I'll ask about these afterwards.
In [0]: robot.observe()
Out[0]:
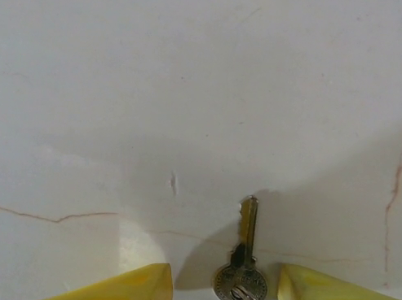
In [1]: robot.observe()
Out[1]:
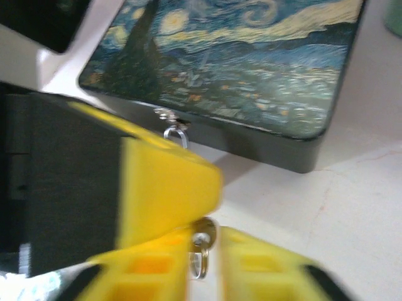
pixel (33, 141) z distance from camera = 7.5 centimetres.
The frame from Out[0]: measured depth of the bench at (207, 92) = 8.1 centimetres.
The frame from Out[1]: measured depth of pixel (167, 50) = 22.7 centimetres.
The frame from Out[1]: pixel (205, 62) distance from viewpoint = 20.5 centimetres.
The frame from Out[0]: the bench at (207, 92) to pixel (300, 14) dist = 2.9 centimetres.
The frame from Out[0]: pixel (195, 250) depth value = 9.1 centimetres.
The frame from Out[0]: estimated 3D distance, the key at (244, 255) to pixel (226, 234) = 0.8 centimetres.
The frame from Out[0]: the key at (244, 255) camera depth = 8.9 centimetres.
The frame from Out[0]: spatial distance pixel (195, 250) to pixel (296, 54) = 5.9 centimetres.
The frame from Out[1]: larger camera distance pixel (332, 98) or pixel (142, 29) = Pixel (142, 29).
